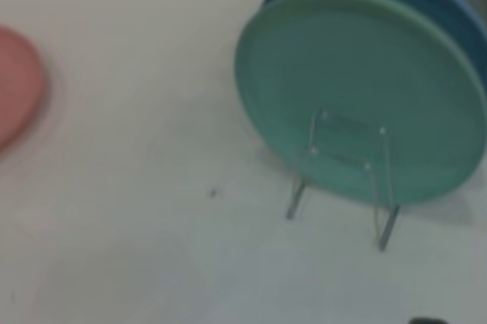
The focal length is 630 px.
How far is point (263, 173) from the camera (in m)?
0.57
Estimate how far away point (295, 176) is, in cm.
56.5
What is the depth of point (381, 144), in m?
0.50
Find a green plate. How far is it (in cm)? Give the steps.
Position in the image: (349, 52)
Opposite edges: (256, 15), (470, 175)
Apparent size = sqrt((470 - 256)**2 + (175 - 15)**2) = 267 px
Actual size ~ 19.4 cm
Distance from the camera = focal length * actual size / apparent size = 630 * 19.4 / 267 = 45.8 cm
